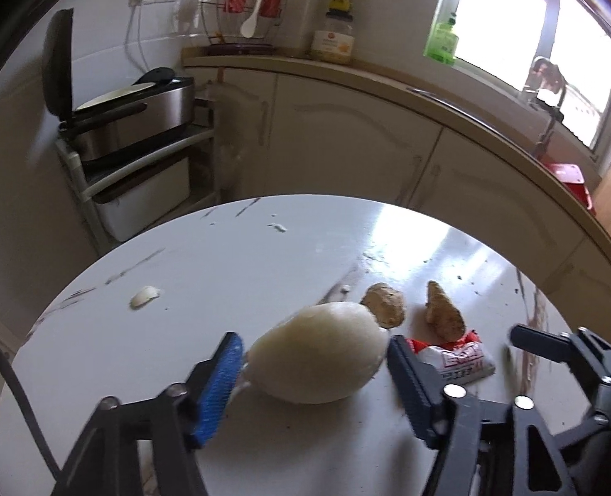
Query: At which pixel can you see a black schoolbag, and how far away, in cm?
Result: This photo doesn't show any black schoolbag.
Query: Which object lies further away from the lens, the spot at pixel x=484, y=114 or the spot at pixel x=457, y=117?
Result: That would be the spot at pixel x=484, y=114.
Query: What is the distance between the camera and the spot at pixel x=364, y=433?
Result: Depth: 12.1 cm.
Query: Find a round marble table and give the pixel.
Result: x=229, y=274
